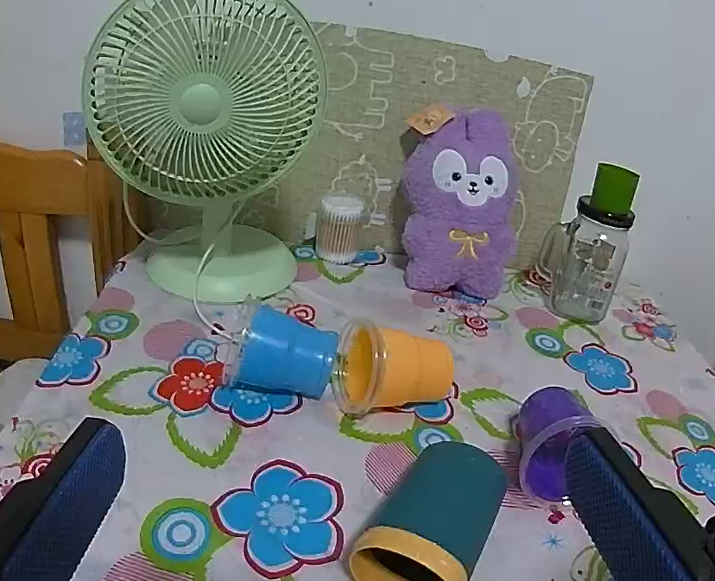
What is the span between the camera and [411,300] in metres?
0.608

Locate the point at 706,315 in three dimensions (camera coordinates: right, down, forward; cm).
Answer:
(62.6, 5.0, 80.4)

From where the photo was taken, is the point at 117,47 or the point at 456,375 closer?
the point at 117,47

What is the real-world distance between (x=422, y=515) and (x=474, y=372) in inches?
9.50

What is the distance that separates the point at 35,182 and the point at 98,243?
0.409 feet

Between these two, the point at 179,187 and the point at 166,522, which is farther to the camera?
the point at 179,187

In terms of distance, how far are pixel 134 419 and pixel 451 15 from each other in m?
0.558

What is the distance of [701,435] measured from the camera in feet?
1.434

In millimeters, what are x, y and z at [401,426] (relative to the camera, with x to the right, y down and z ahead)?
(36, 110, 420)

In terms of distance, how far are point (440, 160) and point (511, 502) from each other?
0.392 metres

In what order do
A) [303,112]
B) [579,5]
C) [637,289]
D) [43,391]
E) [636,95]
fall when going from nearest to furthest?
1. [43,391]
2. [303,112]
3. [579,5]
4. [636,95]
5. [637,289]

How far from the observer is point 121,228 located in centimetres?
64.3

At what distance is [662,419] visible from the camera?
45.9 centimetres

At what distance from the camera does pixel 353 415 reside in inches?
16.67

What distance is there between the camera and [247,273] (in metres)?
0.571

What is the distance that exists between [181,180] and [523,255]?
48.7 centimetres

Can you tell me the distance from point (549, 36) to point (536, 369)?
1.359 ft

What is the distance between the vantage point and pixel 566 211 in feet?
2.314

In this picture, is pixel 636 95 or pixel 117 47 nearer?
pixel 117 47

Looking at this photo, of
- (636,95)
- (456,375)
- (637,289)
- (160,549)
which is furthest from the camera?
(637,289)

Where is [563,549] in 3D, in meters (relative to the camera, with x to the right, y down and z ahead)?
(0.144, 0.181, 0.319)

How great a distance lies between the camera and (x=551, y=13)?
57.6cm

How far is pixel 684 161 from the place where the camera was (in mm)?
673
